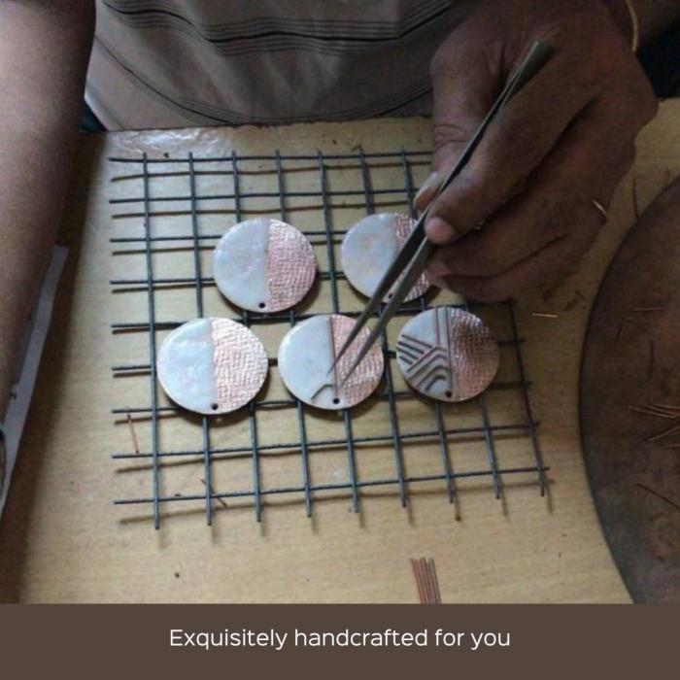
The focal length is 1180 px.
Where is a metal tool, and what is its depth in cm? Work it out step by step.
Location: (416, 238)
Endpoints: (343, 378), (541, 40)
Size in pixels = sqrt((541 - 343)^2 + (378 - 40)^2) = 392 px
Real size ≈ 13.0 cm
Depth = focal length * real size / size in pixels = 1180 * 13.0 / 392 = 39.1 cm
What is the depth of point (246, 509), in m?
0.412
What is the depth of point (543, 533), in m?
0.417
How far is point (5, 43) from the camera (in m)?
0.431
